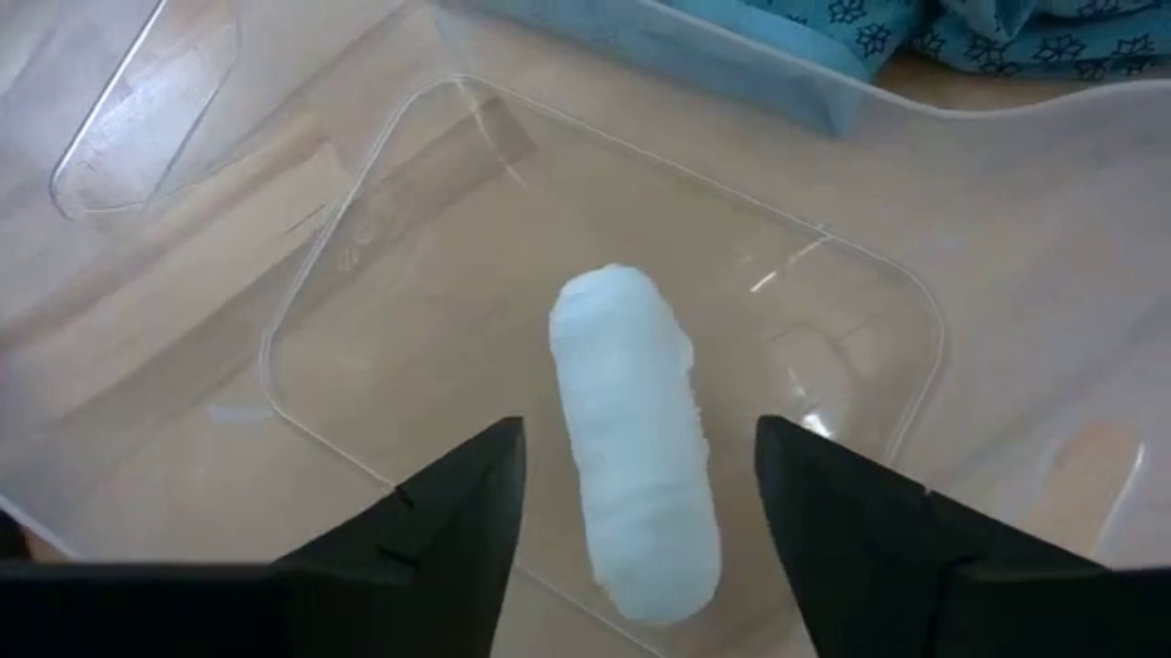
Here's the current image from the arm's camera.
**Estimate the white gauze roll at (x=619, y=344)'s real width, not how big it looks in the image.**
around 3.1 cm

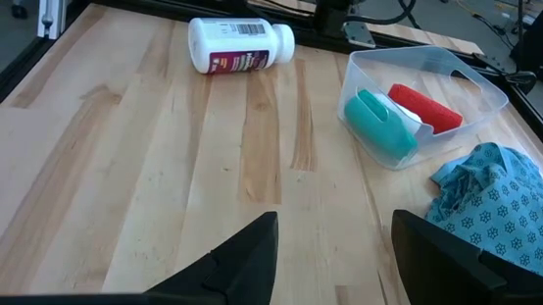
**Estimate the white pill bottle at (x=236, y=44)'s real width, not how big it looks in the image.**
around 6.4 cm

